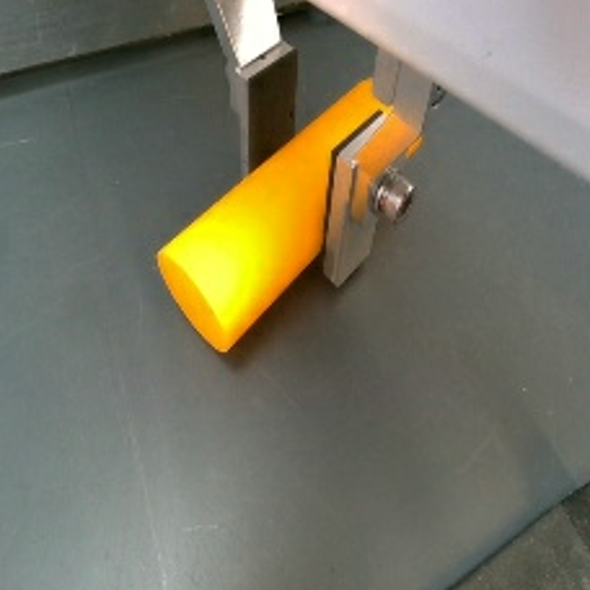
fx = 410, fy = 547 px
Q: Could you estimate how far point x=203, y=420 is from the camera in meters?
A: 0.120 m.
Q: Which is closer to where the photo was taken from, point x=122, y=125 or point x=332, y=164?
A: Point x=332, y=164.
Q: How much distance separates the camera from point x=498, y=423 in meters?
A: 0.126 m.
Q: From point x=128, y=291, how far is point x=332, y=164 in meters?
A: 0.076 m.
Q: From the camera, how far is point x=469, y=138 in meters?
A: 0.187 m.
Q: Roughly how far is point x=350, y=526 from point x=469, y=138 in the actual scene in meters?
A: 0.143 m.
